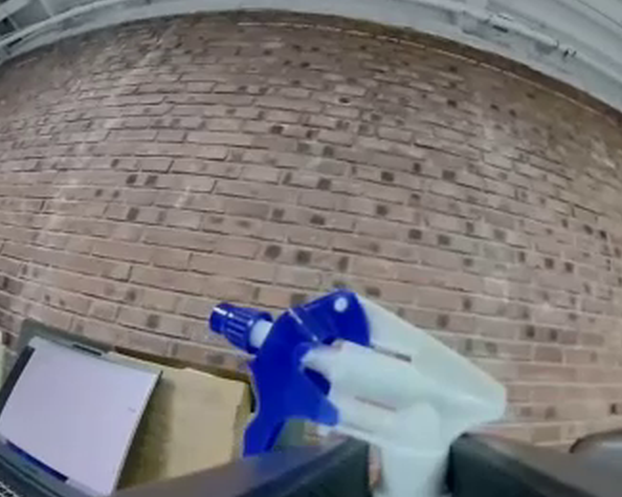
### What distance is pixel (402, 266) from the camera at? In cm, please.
I'd estimate 70.9 centimeters.

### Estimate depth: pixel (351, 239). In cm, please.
Close to 74.8 centimeters.

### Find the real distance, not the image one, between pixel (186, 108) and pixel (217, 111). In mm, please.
Somewhere around 122 millimeters.

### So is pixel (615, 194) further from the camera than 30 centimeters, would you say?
Yes.

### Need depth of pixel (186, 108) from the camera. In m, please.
Maybe 0.975 meters.

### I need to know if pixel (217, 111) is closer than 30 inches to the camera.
No.

